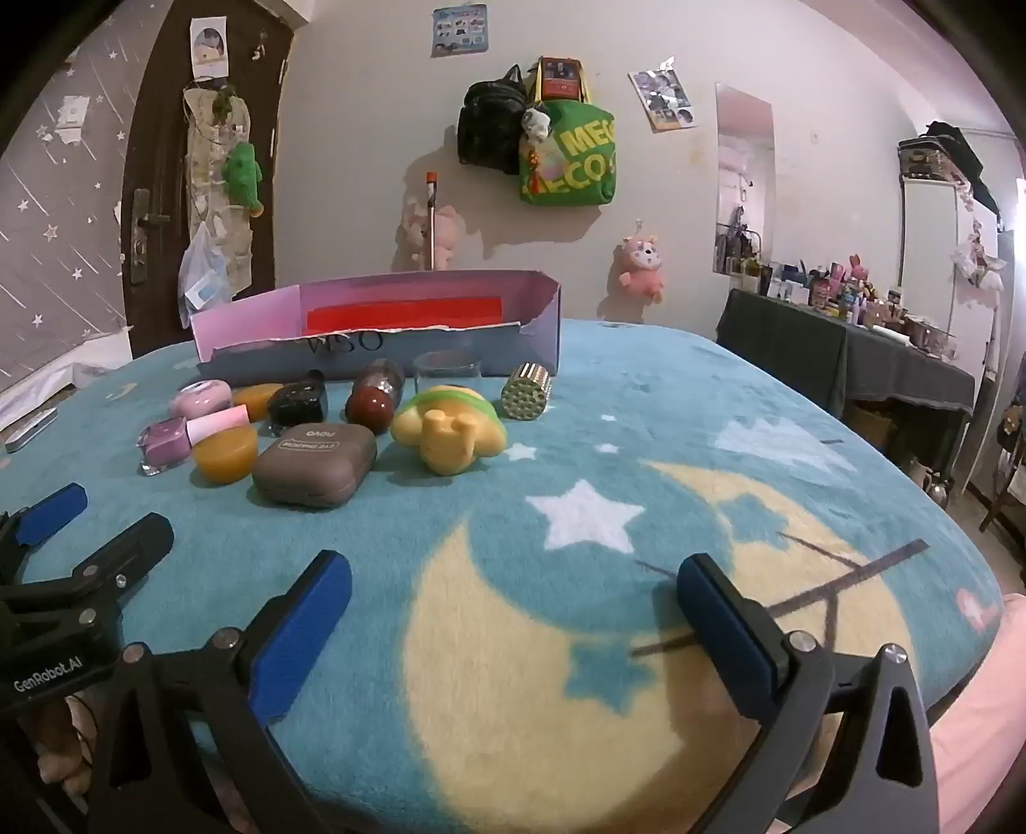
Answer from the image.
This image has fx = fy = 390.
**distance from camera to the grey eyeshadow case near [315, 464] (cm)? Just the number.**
13.7

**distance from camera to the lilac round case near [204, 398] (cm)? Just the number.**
20.3

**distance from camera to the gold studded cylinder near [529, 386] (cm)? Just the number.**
21.0

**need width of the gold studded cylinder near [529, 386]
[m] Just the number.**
0.025

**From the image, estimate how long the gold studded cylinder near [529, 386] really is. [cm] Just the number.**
3.5

